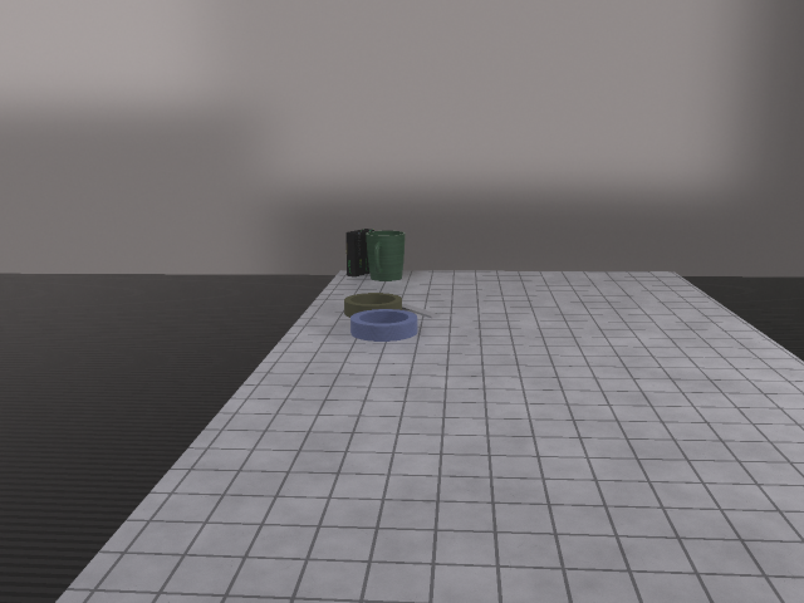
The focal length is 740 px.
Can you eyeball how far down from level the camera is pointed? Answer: 13 deg
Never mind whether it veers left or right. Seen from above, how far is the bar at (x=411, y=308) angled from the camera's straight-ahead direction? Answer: 35 deg
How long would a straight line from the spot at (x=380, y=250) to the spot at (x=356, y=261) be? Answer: 8.2 cm
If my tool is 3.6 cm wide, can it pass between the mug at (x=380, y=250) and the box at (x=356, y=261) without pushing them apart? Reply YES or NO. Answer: NO
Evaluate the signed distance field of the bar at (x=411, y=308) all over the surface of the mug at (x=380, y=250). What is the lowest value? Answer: 19.2 cm
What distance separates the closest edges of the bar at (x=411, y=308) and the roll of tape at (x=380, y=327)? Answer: 6.0 cm
